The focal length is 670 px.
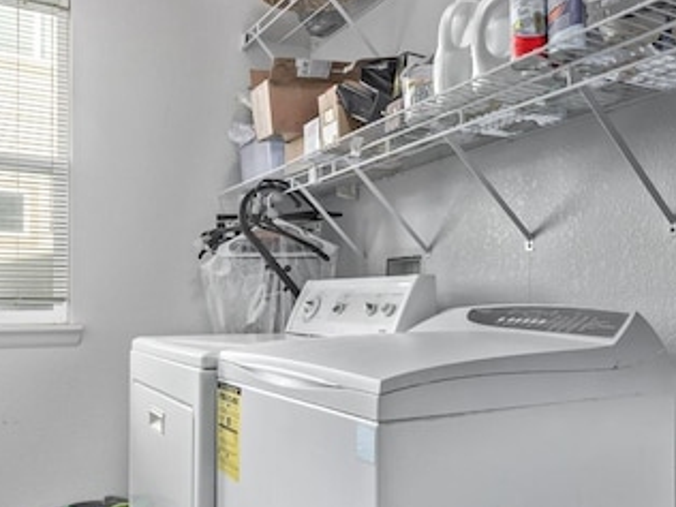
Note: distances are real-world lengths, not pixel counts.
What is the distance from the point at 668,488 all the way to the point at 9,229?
2.30 meters

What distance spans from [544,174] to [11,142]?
1.94 metres

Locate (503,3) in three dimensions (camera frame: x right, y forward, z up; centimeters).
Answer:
(34, 136, 50)

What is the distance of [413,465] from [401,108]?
1.03 meters

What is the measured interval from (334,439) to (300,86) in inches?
63.9

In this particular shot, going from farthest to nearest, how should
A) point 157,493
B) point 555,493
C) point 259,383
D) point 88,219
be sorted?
point 88,219
point 157,493
point 259,383
point 555,493

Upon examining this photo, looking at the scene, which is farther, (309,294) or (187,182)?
(187,182)

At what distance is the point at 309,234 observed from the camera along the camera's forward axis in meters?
2.57

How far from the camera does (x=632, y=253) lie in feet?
4.77

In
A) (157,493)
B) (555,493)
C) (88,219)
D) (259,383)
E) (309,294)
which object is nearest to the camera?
(555,493)

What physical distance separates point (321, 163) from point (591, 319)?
1138 millimetres

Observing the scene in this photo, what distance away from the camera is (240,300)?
2.55m

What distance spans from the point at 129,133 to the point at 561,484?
2.21 meters

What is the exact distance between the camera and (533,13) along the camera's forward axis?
120cm

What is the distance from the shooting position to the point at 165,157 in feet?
9.12

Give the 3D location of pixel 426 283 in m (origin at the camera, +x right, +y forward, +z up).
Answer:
(0.24, 1.82, -0.08)

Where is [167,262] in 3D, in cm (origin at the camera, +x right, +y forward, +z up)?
(-69, 276, -4)

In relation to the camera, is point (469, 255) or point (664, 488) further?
point (469, 255)

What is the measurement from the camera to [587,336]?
1.22 m

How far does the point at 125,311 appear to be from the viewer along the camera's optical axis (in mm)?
2672

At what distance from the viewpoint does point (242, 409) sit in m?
1.39

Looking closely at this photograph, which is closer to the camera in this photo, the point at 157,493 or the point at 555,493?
the point at 555,493

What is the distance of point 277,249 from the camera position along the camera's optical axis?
8.28 feet
